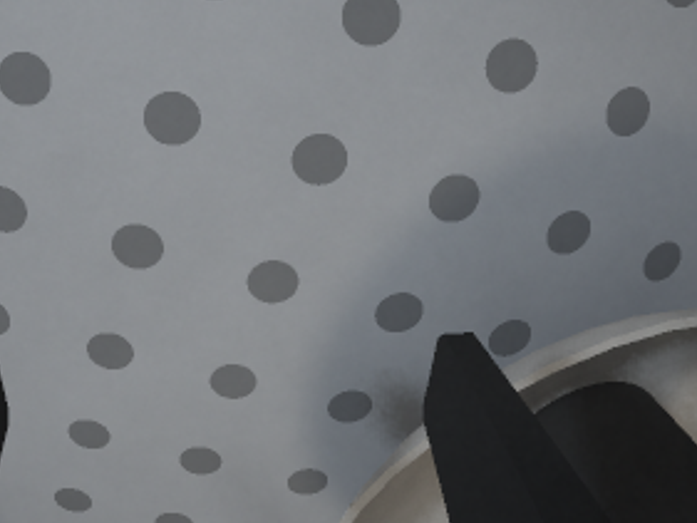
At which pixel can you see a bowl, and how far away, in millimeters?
(695, 375), 215 millimeters

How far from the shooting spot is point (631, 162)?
17.7cm

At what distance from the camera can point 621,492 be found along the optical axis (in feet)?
0.549

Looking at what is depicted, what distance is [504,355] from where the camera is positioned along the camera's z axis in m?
0.206

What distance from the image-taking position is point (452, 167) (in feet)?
0.560

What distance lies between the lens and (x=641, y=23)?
157mm

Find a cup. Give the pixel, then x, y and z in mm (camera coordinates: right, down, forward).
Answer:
(673,511), at (81, 62, 155)

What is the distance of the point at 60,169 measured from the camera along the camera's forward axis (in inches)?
6.19

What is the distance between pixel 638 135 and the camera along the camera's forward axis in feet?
0.568

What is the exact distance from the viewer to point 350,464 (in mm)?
223
